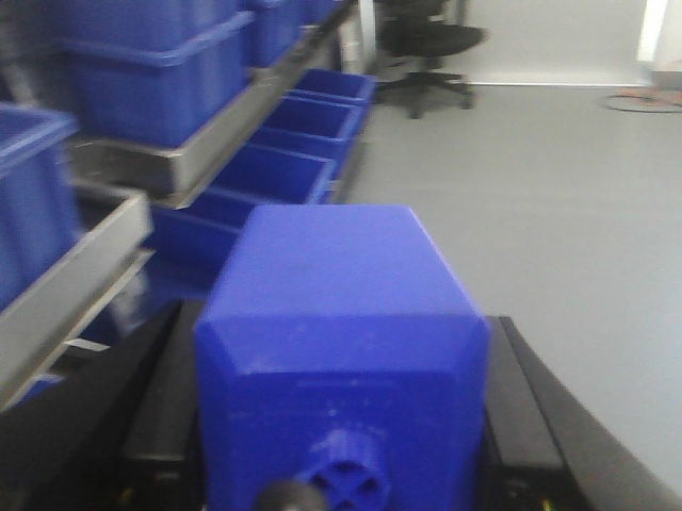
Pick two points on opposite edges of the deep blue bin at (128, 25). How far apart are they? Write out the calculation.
Physical size ~ 24.3 cm
Edge pixels: (55, 25), (213, 25)
Size in the image = 213 - 55 = 158 px
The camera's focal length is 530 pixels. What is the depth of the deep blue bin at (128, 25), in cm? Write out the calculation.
Distance from the camera = focal length * physical size / size in the image = 530 * 24.3 / 158 = 81.5 cm
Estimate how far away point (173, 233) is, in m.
1.39
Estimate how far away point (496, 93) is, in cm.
332.0
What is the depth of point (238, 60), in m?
1.05
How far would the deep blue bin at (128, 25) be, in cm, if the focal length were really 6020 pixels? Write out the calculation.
Distance from the camera = focal length * physical size / size in the image = 6020 * 24.3 / 158 = 925.9 cm
